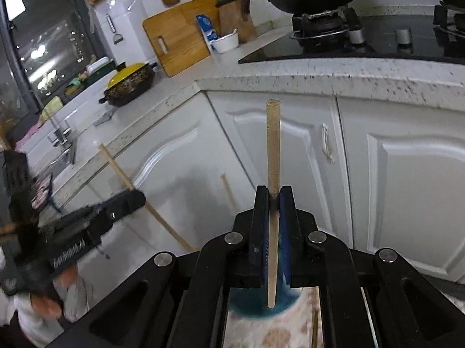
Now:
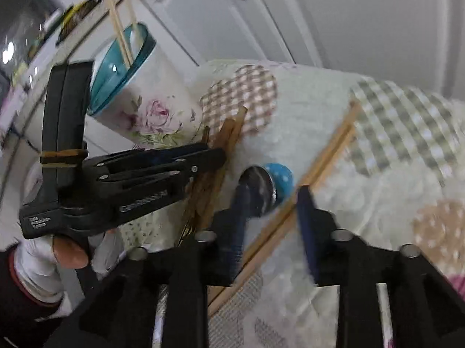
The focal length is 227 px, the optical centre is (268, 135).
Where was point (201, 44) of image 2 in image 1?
[262, 166]
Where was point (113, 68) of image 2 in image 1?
hidden
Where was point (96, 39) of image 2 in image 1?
[159, 135]
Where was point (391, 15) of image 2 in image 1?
[446, 210]
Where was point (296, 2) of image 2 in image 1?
[378, 182]
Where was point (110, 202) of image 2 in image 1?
on the gripper
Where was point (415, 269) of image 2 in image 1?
on the gripper
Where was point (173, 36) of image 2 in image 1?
[232, 146]
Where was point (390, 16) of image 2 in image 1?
[445, 210]
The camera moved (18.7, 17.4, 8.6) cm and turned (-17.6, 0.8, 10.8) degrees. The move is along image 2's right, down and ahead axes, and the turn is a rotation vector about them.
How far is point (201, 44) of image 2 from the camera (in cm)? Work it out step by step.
Same point in image 1: (262, 166)
Lens distortion: too large to triangulate
Estimated depth ≈ 68.5 cm
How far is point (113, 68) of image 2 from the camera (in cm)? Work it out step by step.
Same point in image 1: hidden, so can't triangulate
Estimated depth ≈ 24.9 cm
